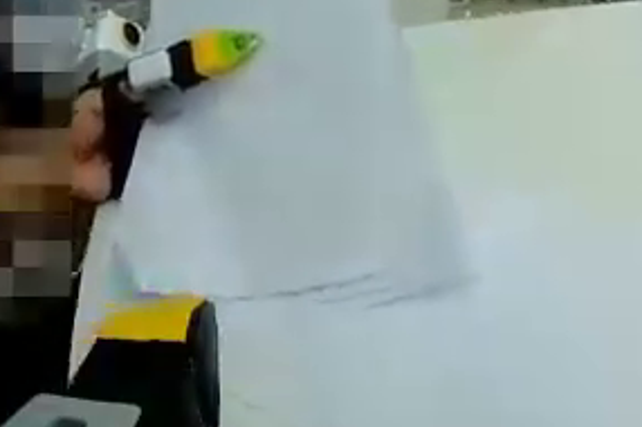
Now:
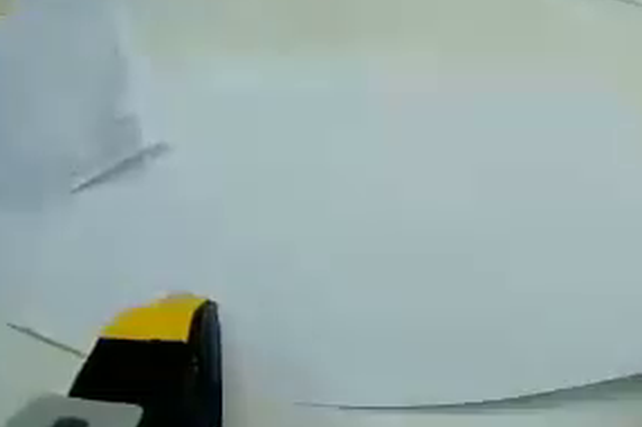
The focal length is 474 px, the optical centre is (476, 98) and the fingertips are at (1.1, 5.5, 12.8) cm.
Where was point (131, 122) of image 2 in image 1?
[445, 250]
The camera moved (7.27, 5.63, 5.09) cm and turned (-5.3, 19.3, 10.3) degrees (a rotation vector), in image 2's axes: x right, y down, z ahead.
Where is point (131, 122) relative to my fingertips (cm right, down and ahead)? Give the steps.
In image 1: (445, 250)
Lens distortion: too large to triangulate
Depth by eye ≈ 17.8 cm
Right of the camera ≈ -16.1 cm
Down from the camera ≈ 1.1 cm
From the fingertips = (right, down, depth) − fingertips = (-16.1, 1.1, 17.8) − (1.1, 5.5, 12.8) = (-17.2, -4.4, 5.0) cm
Between the fingers? no
